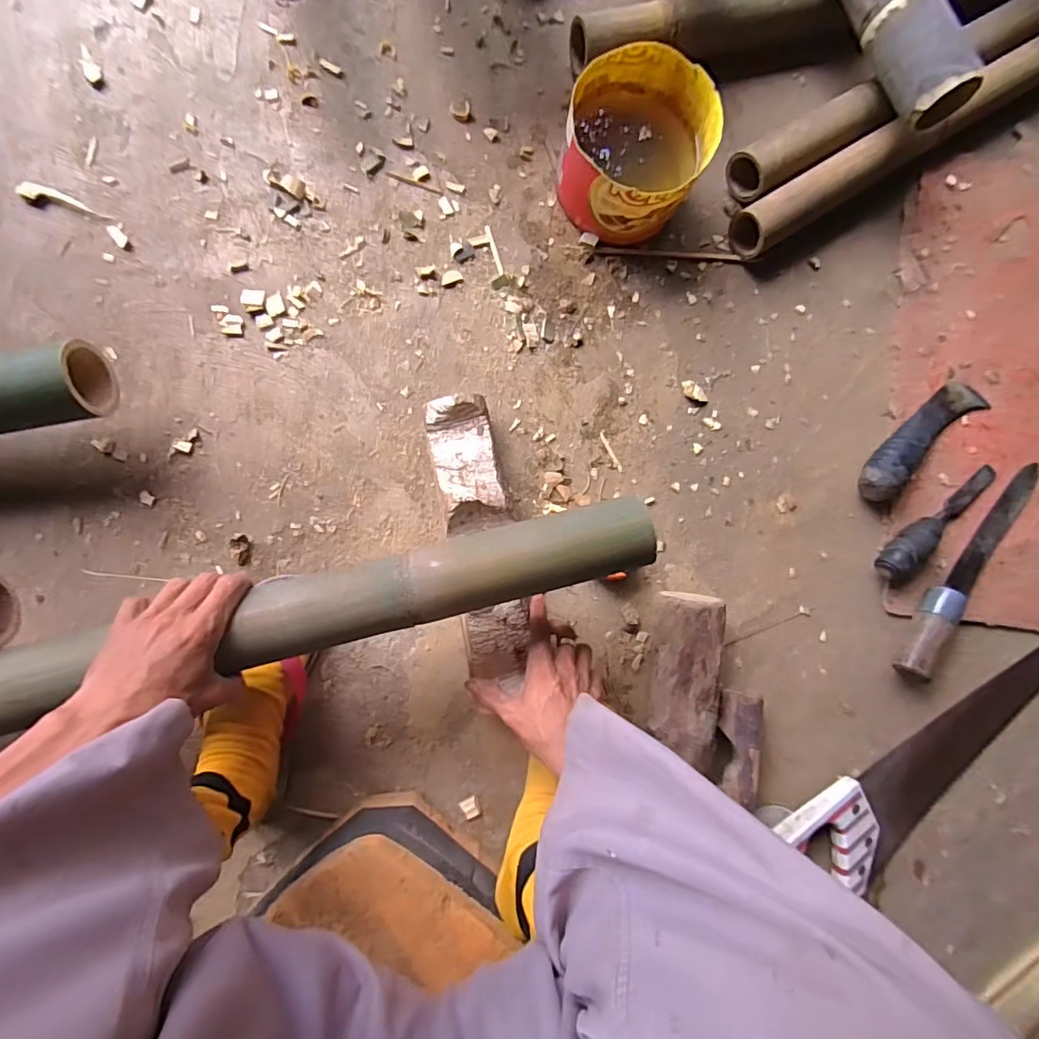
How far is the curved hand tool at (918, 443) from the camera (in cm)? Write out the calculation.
Edge pixels: (862, 499), (974, 389)
Physical span across the line of sight ~ 18.5 cm
Span in pixels = sqrt((974 - 862)**2 + (499 - 389)**2) = 157 px
Focal length ~ 520 px
Distance = focal length * physical span / span in pixels = 520 * 18.5 / 157 = 61.3 cm
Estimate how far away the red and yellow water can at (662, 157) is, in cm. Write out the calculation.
Edge pixels: (637, 41), (637, 244)
Physical span across the line of sight ~ 22.1 cm
Span in pixels = 244 - 41 = 203 px
Distance = focal length * physical span / span in pixels = 520 * 22.1 / 203 = 56.6 cm
